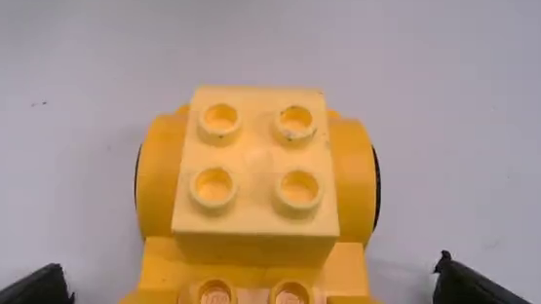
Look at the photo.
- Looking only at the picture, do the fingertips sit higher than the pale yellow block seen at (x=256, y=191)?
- No.
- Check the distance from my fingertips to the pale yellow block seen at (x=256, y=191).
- 0.030m.
